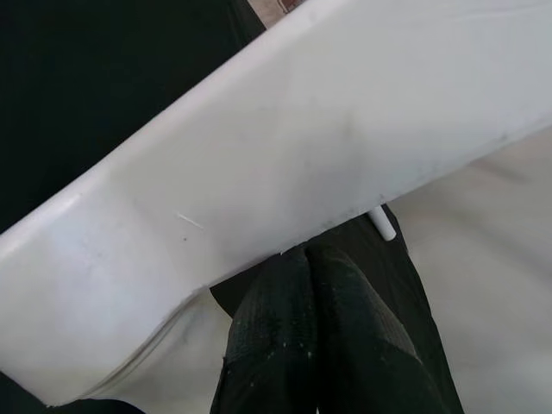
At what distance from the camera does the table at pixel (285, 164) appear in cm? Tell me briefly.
The table at pixel (285, 164) appears at a camera distance of 7.8cm.
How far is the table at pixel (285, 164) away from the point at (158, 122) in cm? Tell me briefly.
Straight-line distance, the table at pixel (285, 164) to the point at (158, 122): 2.9cm.
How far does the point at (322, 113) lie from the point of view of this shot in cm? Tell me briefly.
Along the camera's viewing axis, the point at (322, 113) is 7.4cm out.
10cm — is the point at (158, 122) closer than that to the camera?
Yes.
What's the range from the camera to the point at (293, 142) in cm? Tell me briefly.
The point at (293, 142) is at a depth of 7.6cm.
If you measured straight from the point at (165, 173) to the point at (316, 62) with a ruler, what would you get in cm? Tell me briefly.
The 3D distance between the point at (165, 173) and the point at (316, 62) comes to 4.0cm.
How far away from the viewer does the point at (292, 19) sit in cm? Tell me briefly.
The point at (292, 19) sits 6.8cm from the camera.
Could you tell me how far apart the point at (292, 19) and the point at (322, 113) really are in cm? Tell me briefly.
Measured point to point, the point at (292, 19) and the point at (322, 113) are 1.9cm apart.
